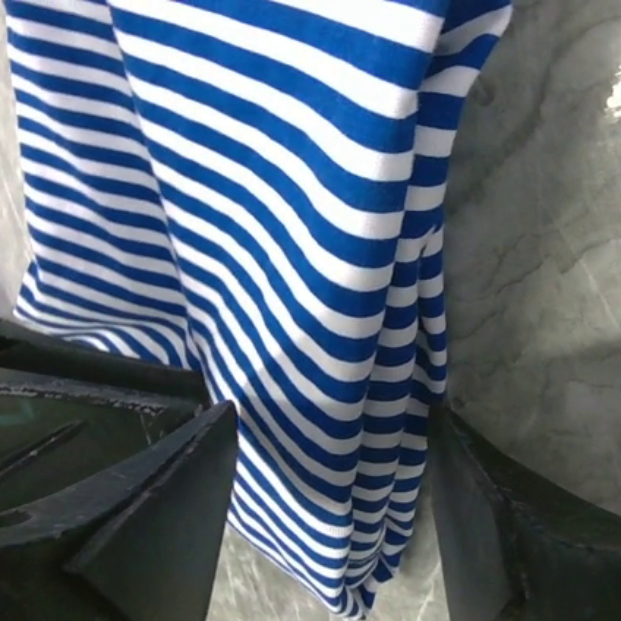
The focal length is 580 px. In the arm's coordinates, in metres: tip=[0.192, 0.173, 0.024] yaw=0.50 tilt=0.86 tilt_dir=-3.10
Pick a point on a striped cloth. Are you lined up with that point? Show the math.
Striped cloth: at (233, 160)
Spot straight below the gripper: (330, 420)
Gap right in the image ≈ -0.007 m
Gap up in the image ≈ 0.067 m
Image right, in the arm's axes = (cos(yaw), sin(yaw)) = (cos(0.50), sin(0.50)) = (0.878, 0.479)
Image up, in the arm's axes = (-sin(yaw), cos(yaw)) = (-0.479, 0.878)
Move = gap right * image right + gap up * image up = -0.007 * (0.878, 0.479) + 0.067 * (-0.479, 0.878) = (-0.038, 0.055) m
New position = tip + move = (0.192, 0.173) + (-0.038, 0.055) = (0.154, 0.228) m
Length of the move = sqrt((-0.038)^2 + 0.055^2) = 0.067 m
Lined up (within 0.02 m)? 0.067 >= 0.02, so no
